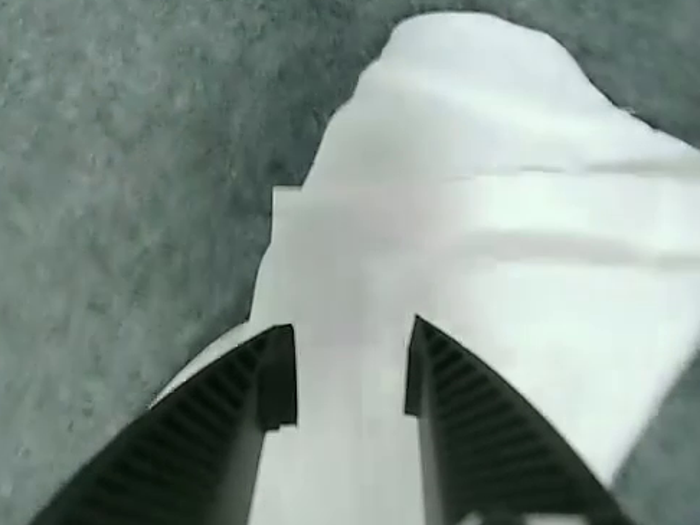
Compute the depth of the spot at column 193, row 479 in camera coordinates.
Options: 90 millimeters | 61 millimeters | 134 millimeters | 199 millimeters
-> 90 millimeters
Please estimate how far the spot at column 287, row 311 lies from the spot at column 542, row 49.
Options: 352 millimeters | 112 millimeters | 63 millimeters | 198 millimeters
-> 112 millimeters
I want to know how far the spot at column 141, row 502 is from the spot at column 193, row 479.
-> 8 millimeters
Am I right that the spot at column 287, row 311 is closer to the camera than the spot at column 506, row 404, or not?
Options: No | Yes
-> No
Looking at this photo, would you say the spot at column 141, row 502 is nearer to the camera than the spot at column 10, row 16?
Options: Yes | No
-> Yes
